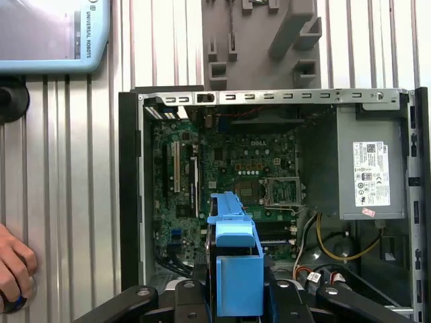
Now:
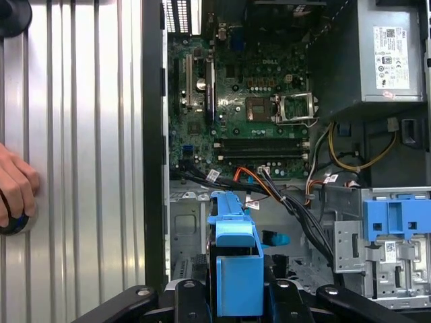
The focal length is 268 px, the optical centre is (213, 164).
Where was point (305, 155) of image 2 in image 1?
[292, 241]
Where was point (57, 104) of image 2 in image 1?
[53, 184]
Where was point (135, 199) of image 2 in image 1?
hidden
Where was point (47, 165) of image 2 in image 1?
[45, 244]
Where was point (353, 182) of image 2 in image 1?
[338, 276]
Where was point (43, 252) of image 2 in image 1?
out of view
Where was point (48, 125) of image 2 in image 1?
[45, 205]
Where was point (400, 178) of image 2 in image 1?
[386, 278]
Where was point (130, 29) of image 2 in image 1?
hidden
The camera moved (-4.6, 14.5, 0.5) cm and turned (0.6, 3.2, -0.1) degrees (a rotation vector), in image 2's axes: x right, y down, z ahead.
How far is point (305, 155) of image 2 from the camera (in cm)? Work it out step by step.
In image 1: (292, 241)
Lens distortion: small
Without the rotation = (292, 241) rotated by (-0.6, -3.2, 0.1) degrees = (276, 243)
Disparity in y = 243 - 155 = 88 px
Pixels from centre = 243 - 164 = 79 px
Depth = (focal length × move down - pixels from centre × move ahead) / disparity = (268 × 14.5 - 79 × 0.5) / 88 = (3886 - 39.5) / 88 = 3846.5 / 88 = 43.7 cm
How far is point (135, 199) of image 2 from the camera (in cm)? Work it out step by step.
In image 1: hidden, so can't triangulate
Depth by eye ≈ 45.6 cm
